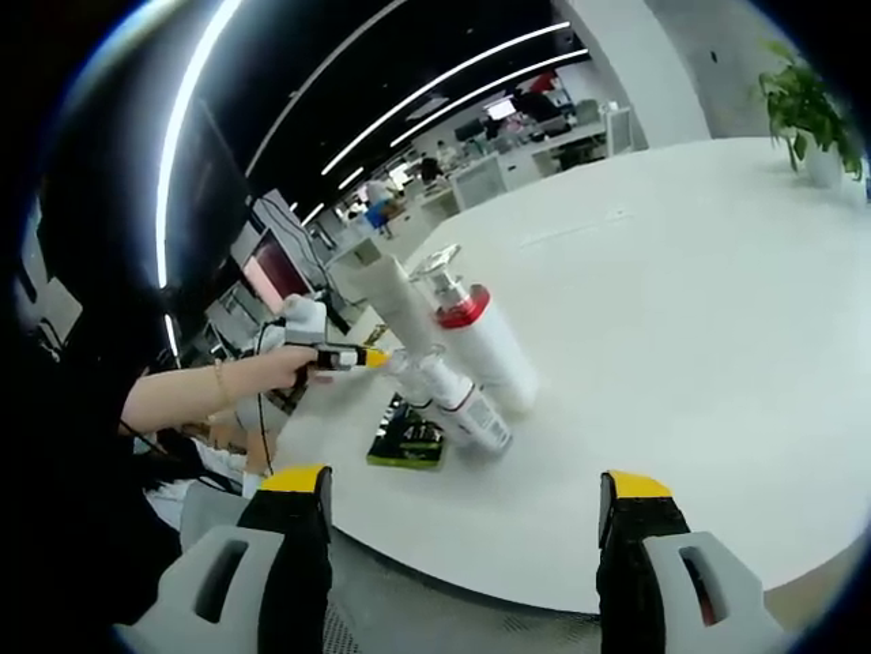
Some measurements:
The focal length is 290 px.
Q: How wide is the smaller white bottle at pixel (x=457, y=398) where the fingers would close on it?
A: 3.1cm.
